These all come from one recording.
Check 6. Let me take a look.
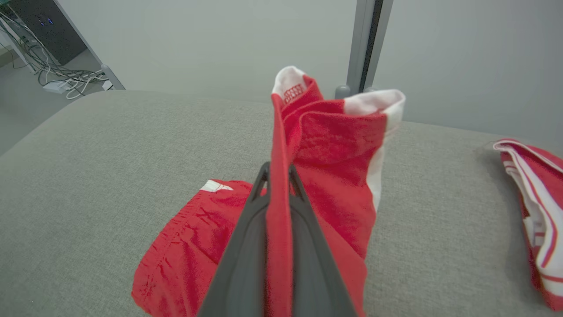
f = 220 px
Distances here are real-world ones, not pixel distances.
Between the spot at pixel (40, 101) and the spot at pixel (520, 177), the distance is 222.4 centimeters.
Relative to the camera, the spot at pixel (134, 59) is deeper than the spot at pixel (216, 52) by 16.6 centimeters.
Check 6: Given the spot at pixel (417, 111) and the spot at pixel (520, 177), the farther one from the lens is the spot at pixel (417, 111).
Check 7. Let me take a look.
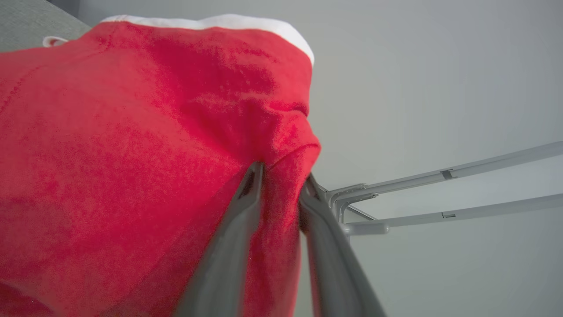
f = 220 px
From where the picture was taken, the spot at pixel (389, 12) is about 38.6 centimeters away.
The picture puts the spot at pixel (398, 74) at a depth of 45.1 centimeters.
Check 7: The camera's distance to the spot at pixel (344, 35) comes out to 42.5 centimeters.
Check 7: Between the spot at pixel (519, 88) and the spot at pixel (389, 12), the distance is 30.1 centimeters.
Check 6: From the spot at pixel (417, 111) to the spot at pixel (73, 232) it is 71.1 centimeters.
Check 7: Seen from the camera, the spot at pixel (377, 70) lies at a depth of 45.5 centimeters.
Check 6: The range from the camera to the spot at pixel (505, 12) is 35.8 centimeters.
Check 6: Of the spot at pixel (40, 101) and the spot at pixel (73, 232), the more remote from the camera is the spot at pixel (40, 101).
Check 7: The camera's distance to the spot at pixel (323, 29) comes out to 42.1 centimeters.
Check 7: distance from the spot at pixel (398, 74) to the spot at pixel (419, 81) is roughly 4.9 centimeters
